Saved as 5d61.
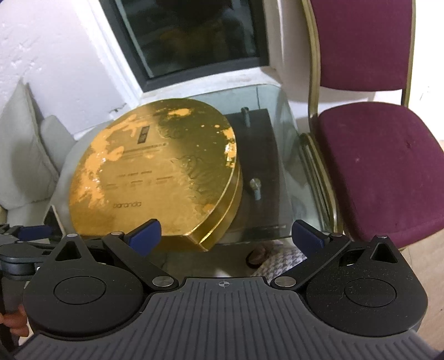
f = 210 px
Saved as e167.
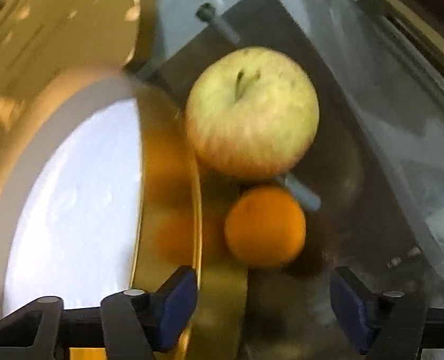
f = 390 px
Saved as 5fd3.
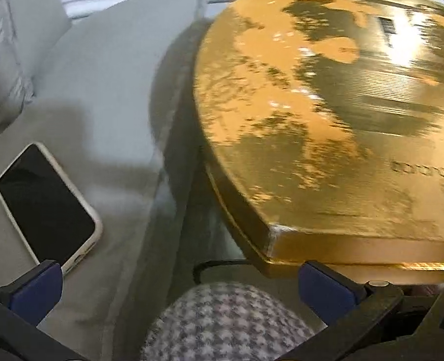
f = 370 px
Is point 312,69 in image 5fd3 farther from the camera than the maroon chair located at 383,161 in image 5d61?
no
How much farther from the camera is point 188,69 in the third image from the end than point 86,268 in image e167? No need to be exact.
337 mm
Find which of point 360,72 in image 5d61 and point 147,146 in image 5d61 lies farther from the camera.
point 360,72 in image 5d61
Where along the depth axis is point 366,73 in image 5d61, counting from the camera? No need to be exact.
416 mm
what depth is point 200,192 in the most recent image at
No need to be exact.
404 mm
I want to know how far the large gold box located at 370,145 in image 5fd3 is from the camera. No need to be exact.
252 mm
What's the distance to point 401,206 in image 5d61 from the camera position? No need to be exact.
300 mm
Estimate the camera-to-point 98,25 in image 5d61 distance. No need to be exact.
409 mm
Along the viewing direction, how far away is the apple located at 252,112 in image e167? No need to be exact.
203 mm
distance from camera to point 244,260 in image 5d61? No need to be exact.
713 mm
